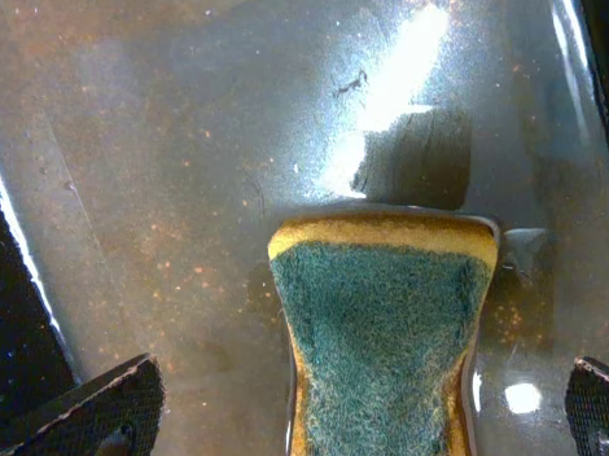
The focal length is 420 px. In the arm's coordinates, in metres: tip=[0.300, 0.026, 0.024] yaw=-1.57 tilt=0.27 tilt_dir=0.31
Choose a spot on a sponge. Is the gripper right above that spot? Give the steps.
Sponge: pixel (386, 315)
Where the gripper would land: (366, 354)
Error right in the image ≈ 0.005 m
Error up in the image ≈ 0.010 m
Image right, in the arm's axes = (cos(yaw), sin(yaw)) = (cos(-1.57), sin(-1.57)) = (0.001, -1.000)
Image up, in the arm's axes = (-sin(yaw), cos(yaw)) = (1.000, 0.001)
Move = error right × image right + error up × image up = 0.005 × (0.001, -1.000) + 0.010 × (1.000, 0.001) = (0.010, -0.005) m
New position = tip + move = (0.300, 0.026) + (0.010, -0.005) = (0.310, 0.021) m
Distance to move = √(0.010² + (-0.005)²) = 0.011 m
Lined up (within 0.02 m)? 0.011 < 0.02, so yes
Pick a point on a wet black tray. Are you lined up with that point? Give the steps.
Wet black tray: pixel (147, 147)
Where the gripper would land: (366, 354)
Error right in the image ≈ -0.068 m
Error up in the image ≈ 0.051 m
Image right, in the arm's axes = (cos(yaw), sin(yaw)) = (cos(-1.57), sin(-1.57)) = (0.001, -1.000)
Image up, in the arm's axes = (-sin(yaw), cos(yaw)) = (1.000, 0.001)
Move = error right × image right + error up × image up = -0.068 × (0.001, -1.000) + 0.051 × (1.000, 0.001) = (0.051, 0.068) m
New position = tip + move = (0.300, 0.026) + (0.051, 0.068) = (0.351, 0.094) m
Distance to move = √(0.051² + 0.068²) = 0.085 m
Lined up (within 0.02 m)? 0.085 ≥ 0.02, so no
